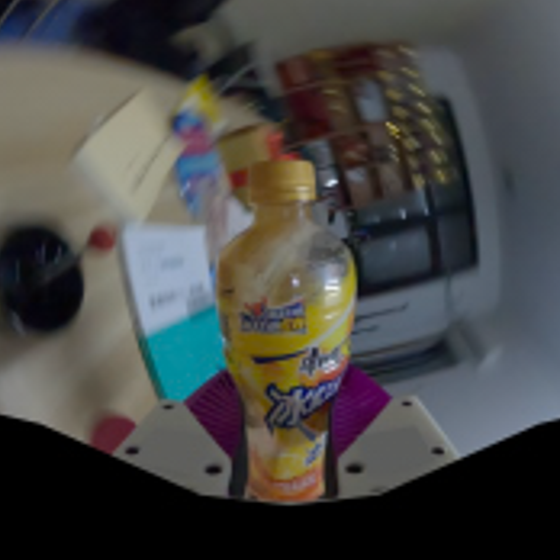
Query: distance from camera to the spot at (x=394, y=59)?
Options: 2.26 metres | 4.22 metres | 7.89 metres
Result: 2.26 metres
Query: Which one's further back, the spot at (x=400, y=236) or the spot at (x=175, y=239)?
Options: the spot at (x=175, y=239) | the spot at (x=400, y=236)
Result: the spot at (x=400, y=236)
Query: Which is farther away in this picture, the spot at (x=310, y=120) or the spot at (x=397, y=204)?
Options: the spot at (x=397, y=204) | the spot at (x=310, y=120)
Result: the spot at (x=397, y=204)
Query: Which sits in front relative to the camera, the spot at (x=342, y=223) or the spot at (x=407, y=140)?
Options: the spot at (x=407, y=140) | the spot at (x=342, y=223)
Result: the spot at (x=407, y=140)
Query: how far away is the spot at (x=175, y=239) from the spot at (x=407, y=140)
Options: 3.12 metres | 6.31 metres
Result: 3.12 metres
